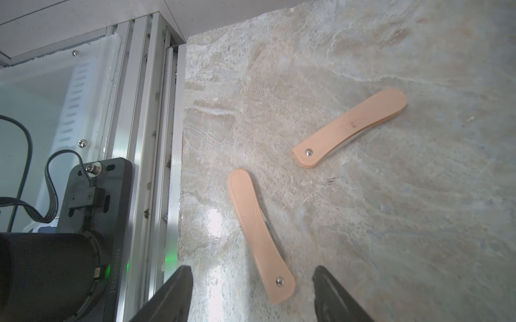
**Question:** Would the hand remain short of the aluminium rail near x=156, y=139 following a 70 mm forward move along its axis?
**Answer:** yes

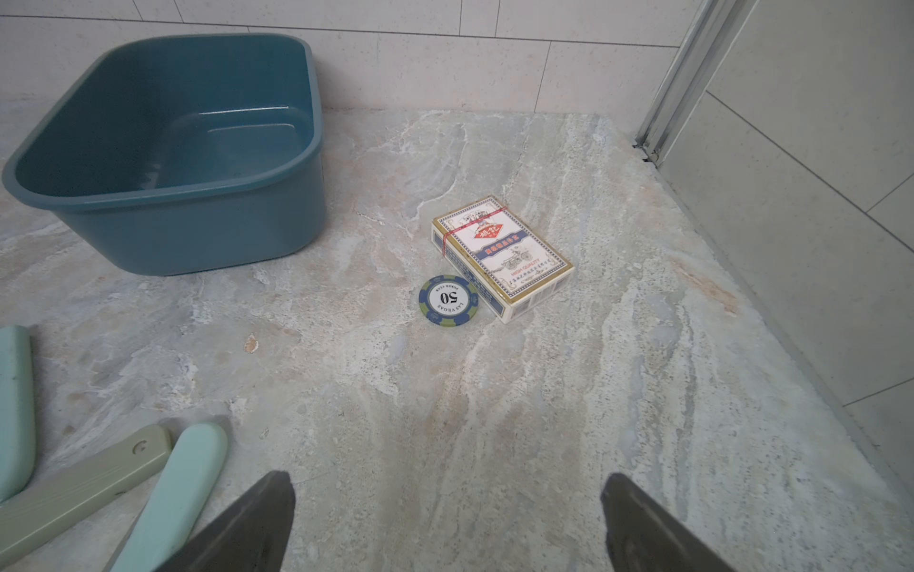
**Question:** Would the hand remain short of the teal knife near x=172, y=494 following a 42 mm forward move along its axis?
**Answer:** no

